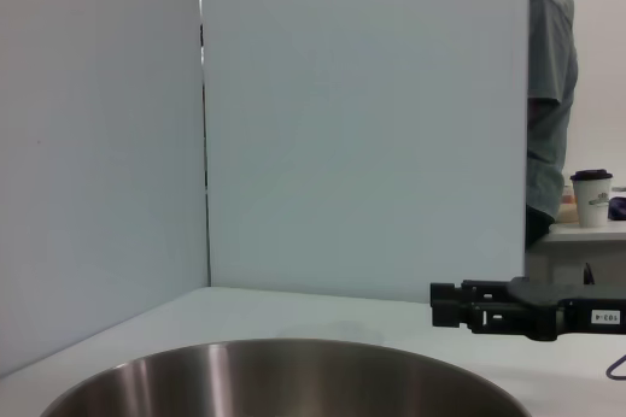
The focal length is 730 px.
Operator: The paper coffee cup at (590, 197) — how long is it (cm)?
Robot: around 12.0 cm
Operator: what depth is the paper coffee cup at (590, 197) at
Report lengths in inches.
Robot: around 61.3 in
